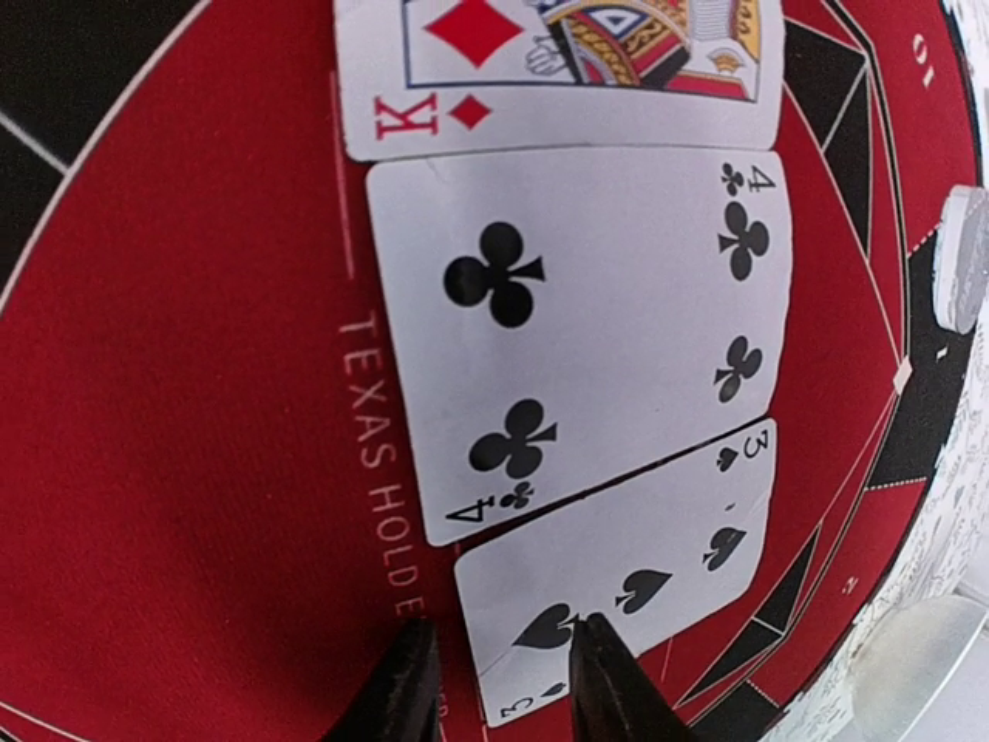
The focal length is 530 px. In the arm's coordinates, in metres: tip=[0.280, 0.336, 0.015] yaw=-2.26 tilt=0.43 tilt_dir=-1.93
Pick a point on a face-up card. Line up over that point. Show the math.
Face-up card: pixel (589, 300)
Going straight down, the gripper lands at: (494, 621)
Gap right in the image ≈ 0.017 m
Gap up in the image ≈ 0.062 m
Image right, in the arm's axes = (cos(yaw), sin(yaw)) = (cos(-2.26), sin(-2.26)) = (-0.636, -0.772)
Image up, in the arm's axes = (-sin(yaw), cos(yaw)) = (0.772, -0.636)
Move = gap right × image right + gap up × image up = 0.017 × (-0.636, -0.772) + 0.062 × (0.772, -0.636) = (0.037, -0.053) m
Target = tip + move = (0.280, 0.336) + (0.037, -0.053) = (0.317, 0.283) m
Length of the move = √(0.037² + (-0.053)²) = 0.065 m
Lined up already (within 0.02 m)? 0.065 ≥ 0.02, so no
